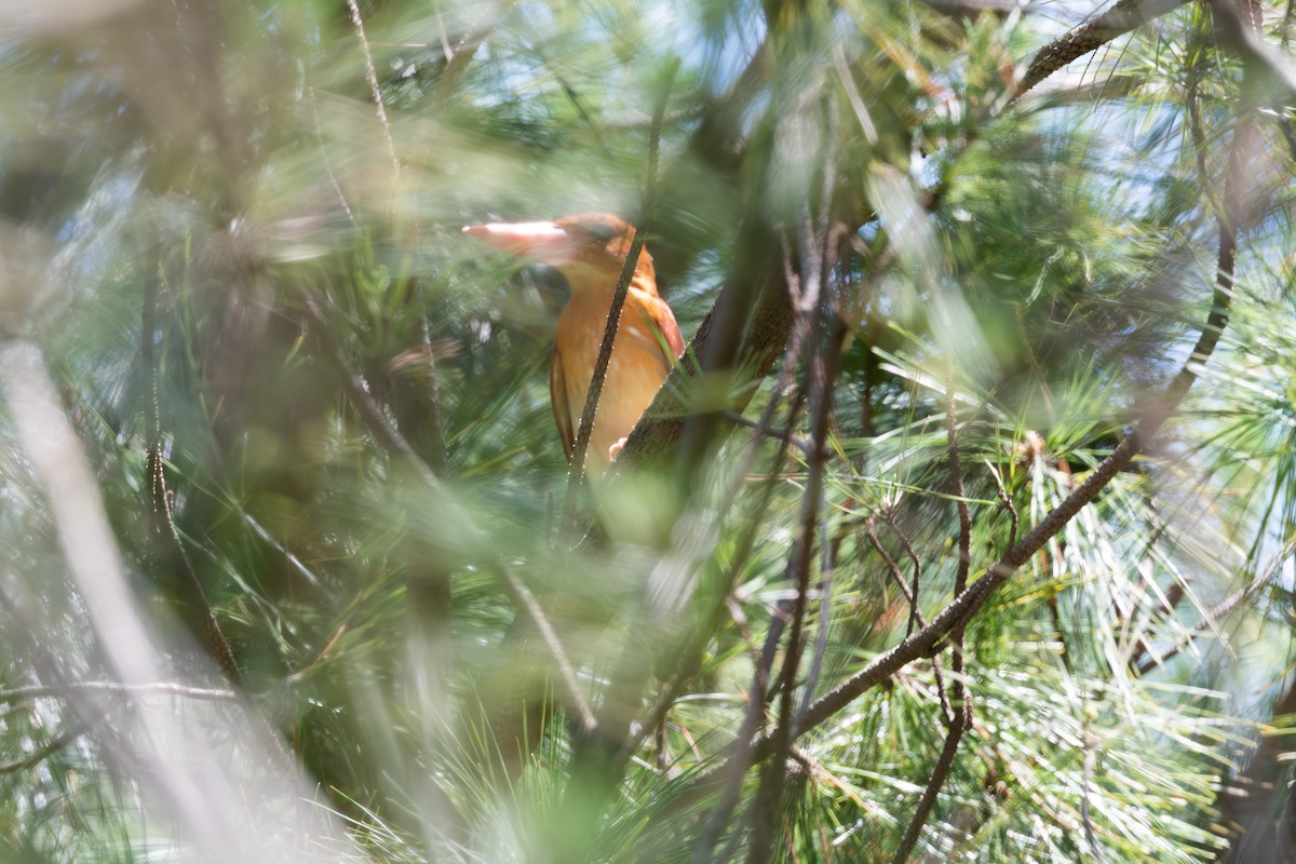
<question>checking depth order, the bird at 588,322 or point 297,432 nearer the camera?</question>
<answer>point 297,432</answer>
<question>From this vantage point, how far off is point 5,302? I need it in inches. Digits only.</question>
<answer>19.8</answer>
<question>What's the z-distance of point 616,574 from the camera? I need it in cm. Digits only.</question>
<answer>48.5</answer>
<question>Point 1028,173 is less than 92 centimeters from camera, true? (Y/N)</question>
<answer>Y</answer>
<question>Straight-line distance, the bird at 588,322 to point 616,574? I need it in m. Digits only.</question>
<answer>0.359</answer>
